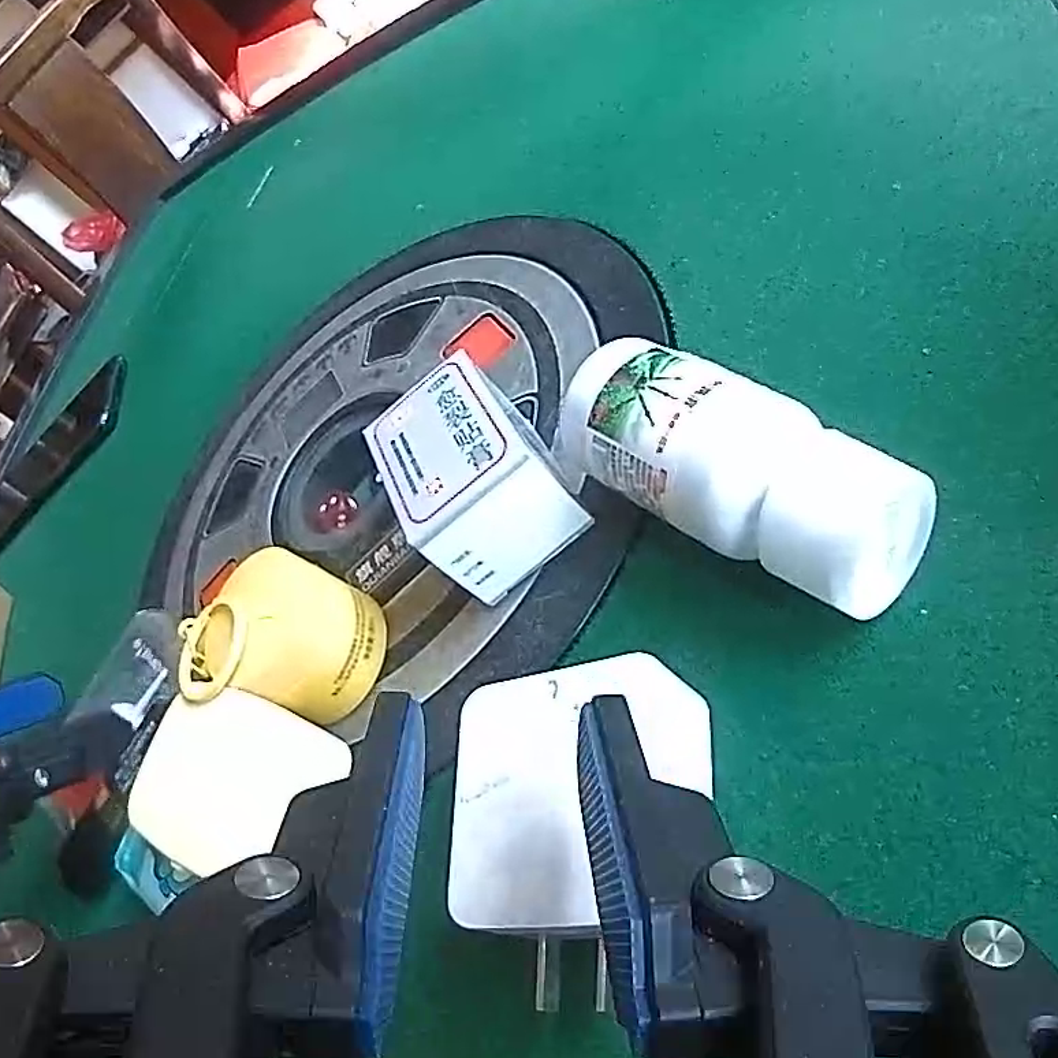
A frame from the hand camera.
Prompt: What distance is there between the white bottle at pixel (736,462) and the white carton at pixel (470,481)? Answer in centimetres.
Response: 6.0cm.

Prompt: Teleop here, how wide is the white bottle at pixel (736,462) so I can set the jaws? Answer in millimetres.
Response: 32mm.

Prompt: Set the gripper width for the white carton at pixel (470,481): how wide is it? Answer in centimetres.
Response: 3.6cm.

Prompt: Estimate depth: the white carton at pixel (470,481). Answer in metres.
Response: 0.185m.

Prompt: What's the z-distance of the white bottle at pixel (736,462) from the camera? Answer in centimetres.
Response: 15.0cm.

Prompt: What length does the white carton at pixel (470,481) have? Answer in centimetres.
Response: 5.5cm.

